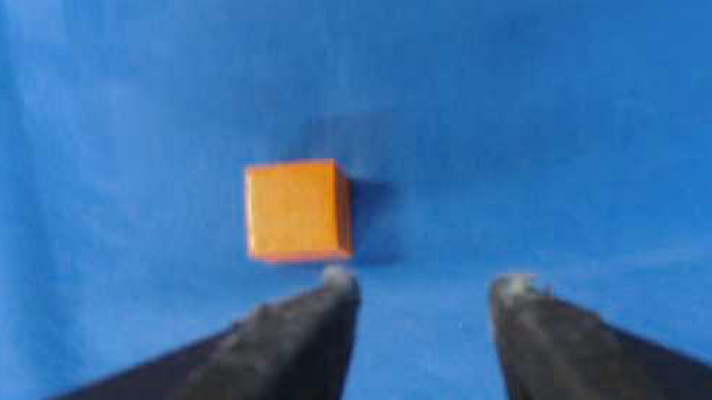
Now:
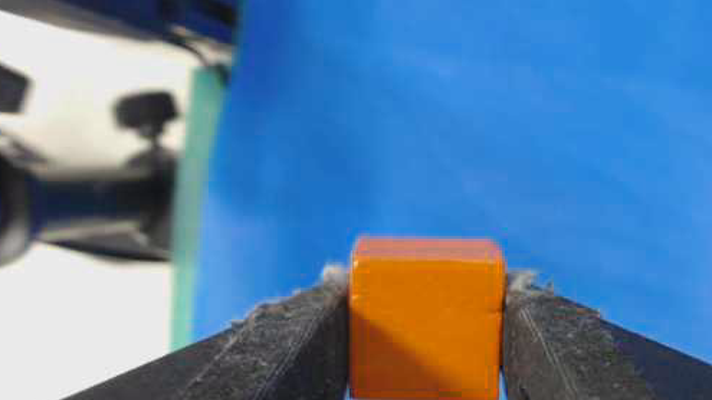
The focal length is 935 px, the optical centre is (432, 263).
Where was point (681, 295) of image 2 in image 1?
out of view
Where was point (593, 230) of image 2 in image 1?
out of view
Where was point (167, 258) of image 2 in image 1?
out of view
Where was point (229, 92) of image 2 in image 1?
out of view
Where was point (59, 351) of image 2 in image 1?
out of view
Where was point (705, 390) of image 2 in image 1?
on the gripper
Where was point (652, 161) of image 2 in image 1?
out of view
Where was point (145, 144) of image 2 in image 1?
out of view
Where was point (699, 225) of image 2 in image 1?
out of view
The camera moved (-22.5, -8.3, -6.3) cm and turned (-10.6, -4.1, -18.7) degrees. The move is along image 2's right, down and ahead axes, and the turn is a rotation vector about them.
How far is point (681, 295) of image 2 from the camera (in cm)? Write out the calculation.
In image 1: out of view, so can't triangulate
Depth ≈ 35.3 cm
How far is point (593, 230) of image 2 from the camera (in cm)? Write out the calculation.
In image 1: out of view, so can't triangulate
Depth ≈ 35.6 cm
